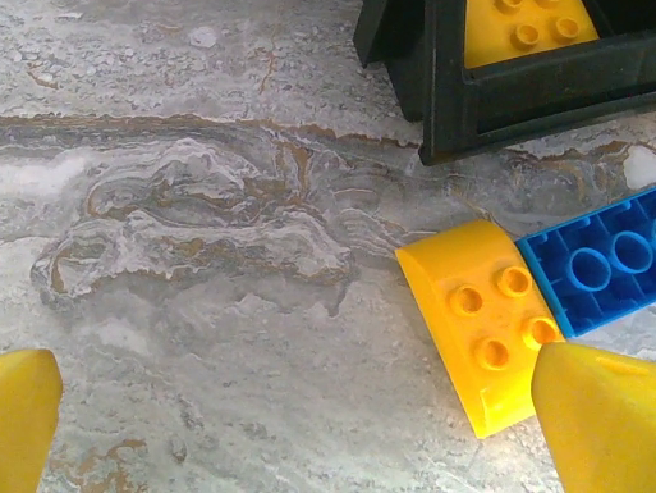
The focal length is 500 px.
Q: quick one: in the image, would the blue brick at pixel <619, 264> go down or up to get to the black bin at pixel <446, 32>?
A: up
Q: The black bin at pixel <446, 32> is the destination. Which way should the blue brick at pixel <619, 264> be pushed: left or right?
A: left
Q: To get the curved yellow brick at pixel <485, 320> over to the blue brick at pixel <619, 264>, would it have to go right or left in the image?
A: right
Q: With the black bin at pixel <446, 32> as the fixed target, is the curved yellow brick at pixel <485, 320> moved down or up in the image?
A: up
